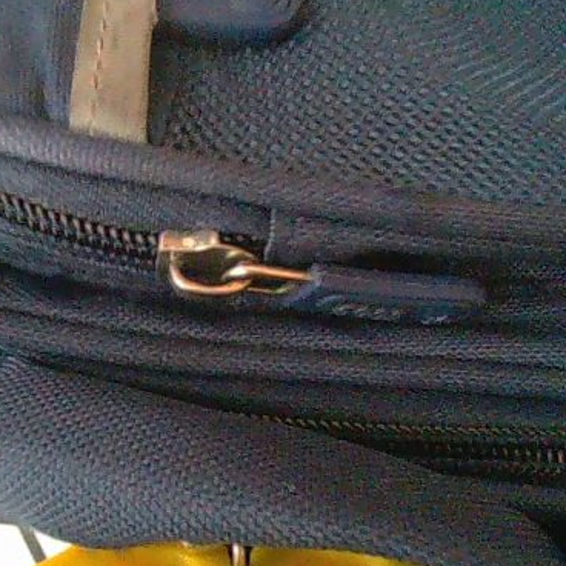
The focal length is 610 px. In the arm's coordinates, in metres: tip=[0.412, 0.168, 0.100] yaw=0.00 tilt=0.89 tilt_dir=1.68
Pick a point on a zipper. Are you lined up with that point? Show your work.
Zipper: pixel (539, 456)
Spot straight below the gripper: (239, 521)
Error right in the picture: about 0.043 m
Error up in the picture: about 0.007 m
Picture right, in the arm's axes = (cos(yaw), sin(yaw)) = (cos(0.00), sin(0.00)) = (1.000, 0.000)
Picture up, in the arm's axes = (-sin(yaw), cos(yaw)) = (0.000, 1.000)
Move = error right * picture right + error up * picture up = 0.043 * (1.000, 0.000) + 0.007 * (0.000, 1.000) = (0.043, 0.007) m
Goal = tip + move = (0.412, 0.168) + (0.043, 0.007) = (0.455, 0.175) m
Distance to move = sqrt(0.043^2 + 0.007^2) = 0.044 m
Lined up (within 0.02 m)? 0.044 >= 0.02, so no
